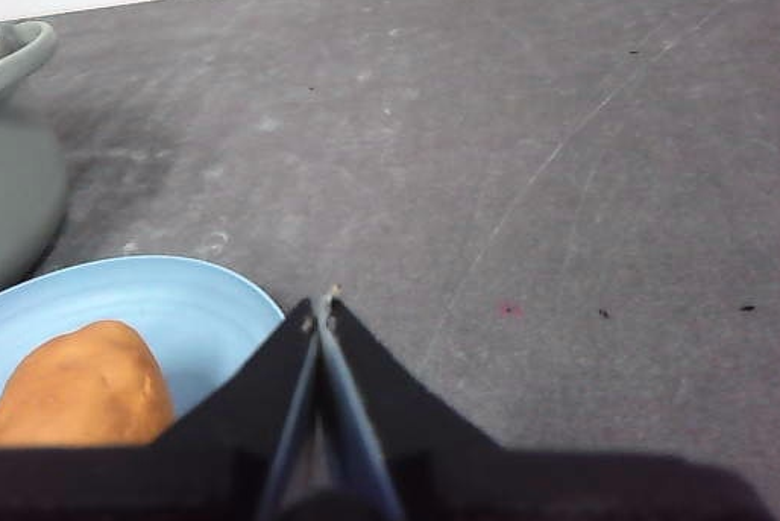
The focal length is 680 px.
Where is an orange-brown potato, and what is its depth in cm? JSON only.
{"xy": [90, 389], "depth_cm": 21.8}
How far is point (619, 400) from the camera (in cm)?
24.5
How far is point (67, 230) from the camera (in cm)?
41.5
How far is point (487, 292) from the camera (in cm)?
30.2
